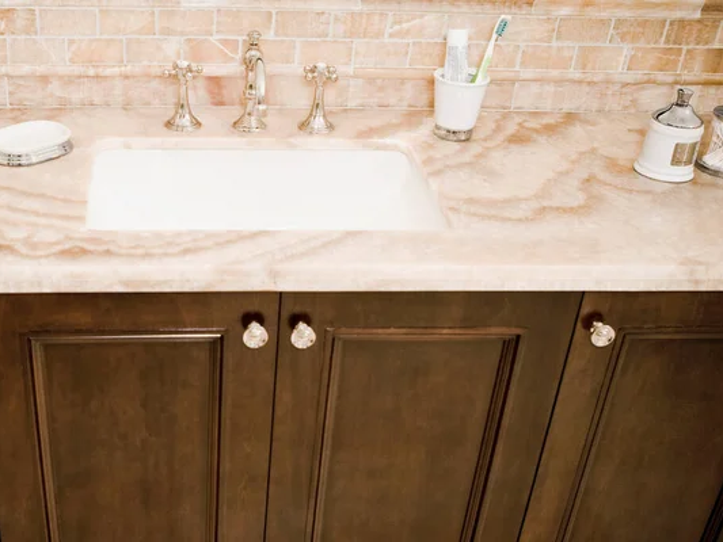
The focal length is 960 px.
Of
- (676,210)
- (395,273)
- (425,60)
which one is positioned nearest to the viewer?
(395,273)

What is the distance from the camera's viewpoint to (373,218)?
172cm

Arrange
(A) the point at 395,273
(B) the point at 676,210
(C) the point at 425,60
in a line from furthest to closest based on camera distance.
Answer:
1. (C) the point at 425,60
2. (B) the point at 676,210
3. (A) the point at 395,273

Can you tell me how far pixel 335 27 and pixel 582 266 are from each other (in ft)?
2.28

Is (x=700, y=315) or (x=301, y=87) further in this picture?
(x=301, y=87)

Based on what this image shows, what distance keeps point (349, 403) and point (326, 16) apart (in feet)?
2.35

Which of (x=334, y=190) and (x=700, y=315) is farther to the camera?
(x=334, y=190)

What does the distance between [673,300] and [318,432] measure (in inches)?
22.1

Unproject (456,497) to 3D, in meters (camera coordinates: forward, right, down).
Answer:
(1.57, 0.16, 0.37)

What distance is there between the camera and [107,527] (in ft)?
4.91

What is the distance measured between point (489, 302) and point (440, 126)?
467 mm

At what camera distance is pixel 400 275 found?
4.17 ft

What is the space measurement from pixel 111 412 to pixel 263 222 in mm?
471

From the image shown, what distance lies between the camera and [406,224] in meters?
1.66

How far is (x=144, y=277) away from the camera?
1.22 metres

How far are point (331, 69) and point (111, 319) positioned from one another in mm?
644

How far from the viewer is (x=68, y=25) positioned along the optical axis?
164 cm

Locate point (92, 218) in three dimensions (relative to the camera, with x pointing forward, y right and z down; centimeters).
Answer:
(147, -41, -8)

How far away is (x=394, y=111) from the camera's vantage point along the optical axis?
1.83 m

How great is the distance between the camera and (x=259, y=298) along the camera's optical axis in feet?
4.29

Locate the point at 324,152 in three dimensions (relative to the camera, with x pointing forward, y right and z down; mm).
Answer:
(1697, -65, -210)

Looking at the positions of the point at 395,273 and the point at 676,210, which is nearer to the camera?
the point at 395,273

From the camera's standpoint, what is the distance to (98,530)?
1.50 m
